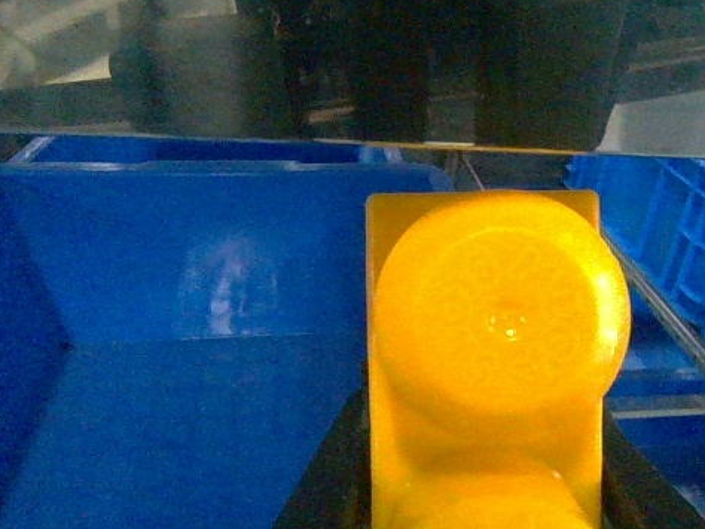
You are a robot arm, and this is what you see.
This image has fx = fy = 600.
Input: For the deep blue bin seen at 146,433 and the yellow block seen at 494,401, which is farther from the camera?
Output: deep blue bin
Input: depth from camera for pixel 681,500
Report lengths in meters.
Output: 0.066
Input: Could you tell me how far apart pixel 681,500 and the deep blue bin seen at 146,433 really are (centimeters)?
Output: 47.3
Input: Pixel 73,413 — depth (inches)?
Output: 19.6
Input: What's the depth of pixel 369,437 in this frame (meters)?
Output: 0.074
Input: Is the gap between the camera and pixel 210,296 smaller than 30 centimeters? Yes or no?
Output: No
